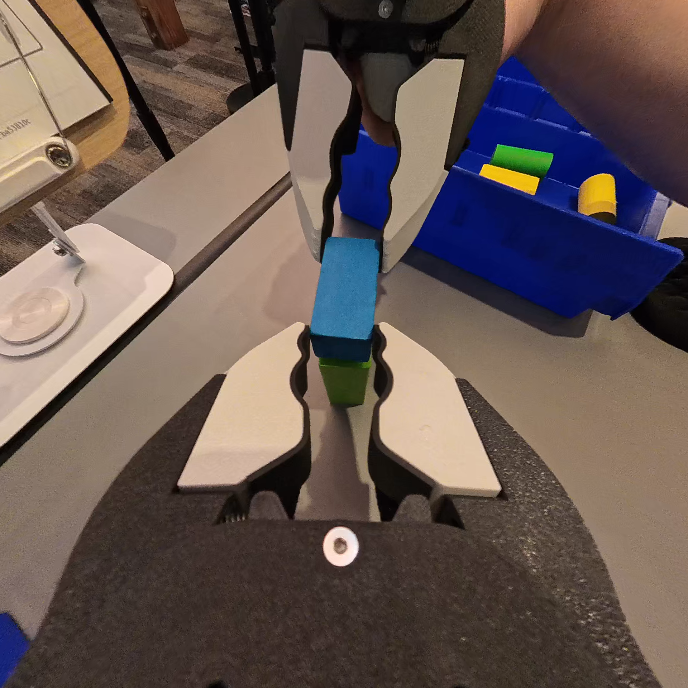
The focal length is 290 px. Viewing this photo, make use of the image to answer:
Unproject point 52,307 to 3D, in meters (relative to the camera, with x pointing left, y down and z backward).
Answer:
(0.281, -0.035, -0.279)

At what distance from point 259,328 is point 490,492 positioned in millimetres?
247

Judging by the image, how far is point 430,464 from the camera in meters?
0.068

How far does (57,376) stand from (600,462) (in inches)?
17.93

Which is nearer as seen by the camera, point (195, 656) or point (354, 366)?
point (195, 656)

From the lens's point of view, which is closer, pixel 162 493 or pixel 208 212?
pixel 162 493

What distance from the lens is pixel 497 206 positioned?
0.724ft

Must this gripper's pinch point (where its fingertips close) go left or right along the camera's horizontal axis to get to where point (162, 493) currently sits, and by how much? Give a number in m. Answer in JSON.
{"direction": "left", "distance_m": 0.037}

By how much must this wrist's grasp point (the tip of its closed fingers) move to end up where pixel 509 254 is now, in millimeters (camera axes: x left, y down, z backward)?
(-144, -70, -106)

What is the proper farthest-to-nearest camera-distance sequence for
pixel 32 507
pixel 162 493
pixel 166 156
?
1. pixel 166 156
2. pixel 32 507
3. pixel 162 493

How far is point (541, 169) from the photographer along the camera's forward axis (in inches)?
12.66

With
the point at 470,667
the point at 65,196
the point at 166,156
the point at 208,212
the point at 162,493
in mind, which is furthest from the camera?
the point at 65,196

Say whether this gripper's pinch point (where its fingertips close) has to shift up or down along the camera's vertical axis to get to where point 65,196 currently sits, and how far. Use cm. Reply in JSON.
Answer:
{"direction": "up", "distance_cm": 73.6}

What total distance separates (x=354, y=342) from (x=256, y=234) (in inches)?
9.97

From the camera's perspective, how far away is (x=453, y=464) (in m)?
0.068

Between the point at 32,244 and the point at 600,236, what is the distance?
1.996 meters

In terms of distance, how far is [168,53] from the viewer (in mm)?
2065

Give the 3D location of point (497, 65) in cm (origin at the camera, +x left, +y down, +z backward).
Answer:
(-6.3, -11.4, -11.8)

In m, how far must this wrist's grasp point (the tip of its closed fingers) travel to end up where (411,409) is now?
0.070

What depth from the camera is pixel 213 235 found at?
0.332 meters

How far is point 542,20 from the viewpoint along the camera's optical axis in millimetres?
172

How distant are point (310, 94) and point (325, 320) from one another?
10.6 cm

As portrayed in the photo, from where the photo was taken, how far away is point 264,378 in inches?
3.64

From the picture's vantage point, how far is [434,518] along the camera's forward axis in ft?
0.218

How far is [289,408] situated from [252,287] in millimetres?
243

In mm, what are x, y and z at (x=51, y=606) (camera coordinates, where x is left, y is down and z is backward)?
(46, 41, -45)

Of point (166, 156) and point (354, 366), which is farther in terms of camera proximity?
point (166, 156)
